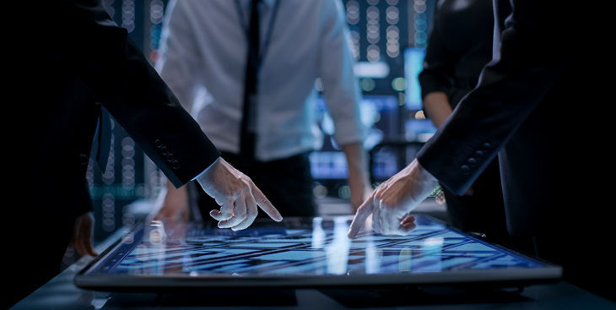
Seen from the camera, the dark trouser at (273, 186) lies at a depth of 2.7 m.
